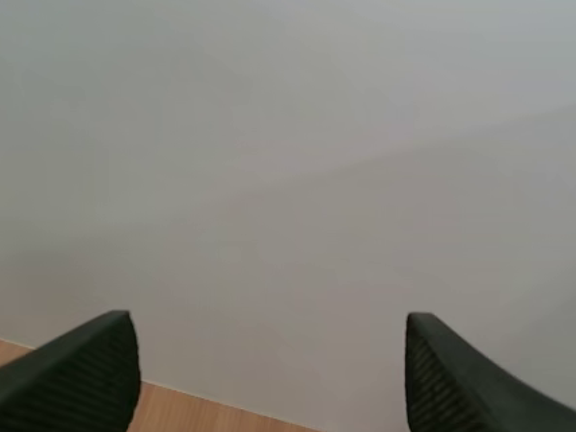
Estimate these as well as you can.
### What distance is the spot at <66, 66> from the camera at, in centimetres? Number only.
43.8

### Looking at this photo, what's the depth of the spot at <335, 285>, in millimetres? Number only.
534

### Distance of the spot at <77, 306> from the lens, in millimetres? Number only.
596

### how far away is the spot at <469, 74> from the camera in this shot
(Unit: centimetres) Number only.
40.3

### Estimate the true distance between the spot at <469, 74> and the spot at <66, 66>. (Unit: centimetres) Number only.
32.9

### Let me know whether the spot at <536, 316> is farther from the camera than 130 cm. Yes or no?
no

